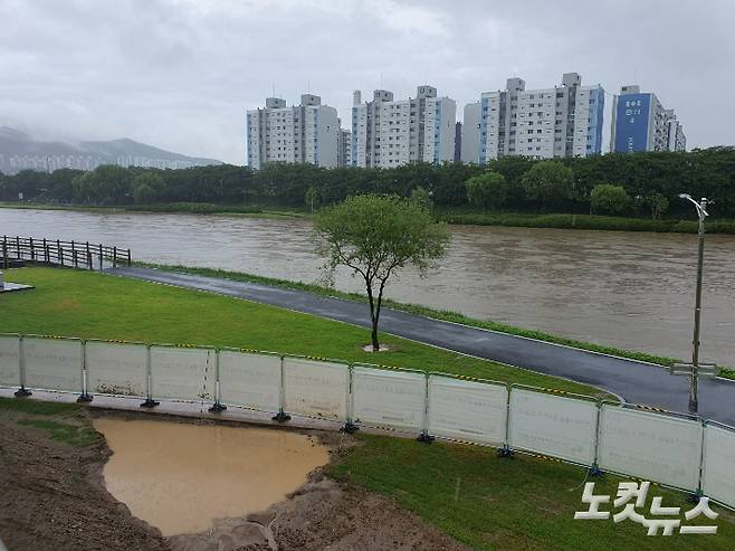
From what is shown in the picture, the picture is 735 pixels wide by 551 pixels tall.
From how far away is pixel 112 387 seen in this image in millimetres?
13461

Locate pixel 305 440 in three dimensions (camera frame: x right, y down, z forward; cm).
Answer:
(-111, 295, 1195)

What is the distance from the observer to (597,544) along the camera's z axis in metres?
8.40

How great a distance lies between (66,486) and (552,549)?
6.80 meters

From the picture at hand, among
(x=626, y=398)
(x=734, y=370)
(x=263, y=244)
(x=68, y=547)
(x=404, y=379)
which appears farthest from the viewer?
(x=263, y=244)

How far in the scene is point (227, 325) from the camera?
2108cm

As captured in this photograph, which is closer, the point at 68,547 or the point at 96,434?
the point at 68,547

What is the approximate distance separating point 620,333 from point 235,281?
17594 mm

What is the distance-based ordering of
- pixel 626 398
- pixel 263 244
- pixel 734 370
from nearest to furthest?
pixel 626 398
pixel 734 370
pixel 263 244

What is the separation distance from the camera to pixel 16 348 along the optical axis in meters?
13.8

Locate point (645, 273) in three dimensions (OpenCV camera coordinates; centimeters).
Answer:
(1682, -14, 4053)

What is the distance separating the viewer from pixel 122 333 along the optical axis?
19.5 meters

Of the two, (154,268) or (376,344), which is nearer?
(376,344)

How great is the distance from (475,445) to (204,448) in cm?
471

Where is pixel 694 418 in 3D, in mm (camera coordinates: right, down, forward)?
(5651, 2473, 11570)

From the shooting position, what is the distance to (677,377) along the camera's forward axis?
17.0 m

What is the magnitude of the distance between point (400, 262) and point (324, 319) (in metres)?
4.92

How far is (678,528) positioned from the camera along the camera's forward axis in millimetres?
8914

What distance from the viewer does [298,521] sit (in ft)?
29.8

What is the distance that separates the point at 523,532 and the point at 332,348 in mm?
10286

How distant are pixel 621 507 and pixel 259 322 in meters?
14.2

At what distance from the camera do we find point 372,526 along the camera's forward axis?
884 centimetres

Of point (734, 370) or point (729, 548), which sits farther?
point (734, 370)
